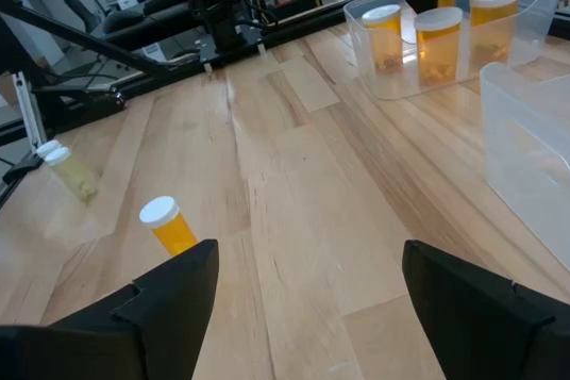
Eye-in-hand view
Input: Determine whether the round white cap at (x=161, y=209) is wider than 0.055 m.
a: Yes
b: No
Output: b
